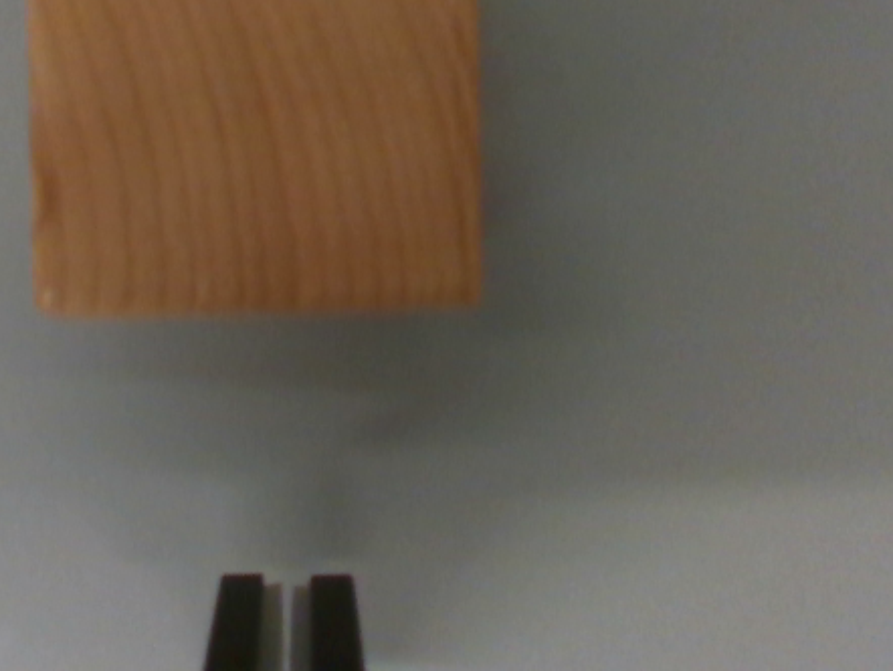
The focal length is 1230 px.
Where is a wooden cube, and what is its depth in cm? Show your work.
Pixel: (253, 29)
Opposite edges: (31, 89), (475, 82)
Span in pixels = √((475 - 31)² + (89 - 82)²) = 444 px
True span ≈ 4.2 cm
Depth = focal length × true span / span in pixels = 1230 × 4.2 / 444 = 11.6 cm
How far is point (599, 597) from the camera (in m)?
0.164
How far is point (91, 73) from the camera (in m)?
0.118
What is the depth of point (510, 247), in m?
0.163
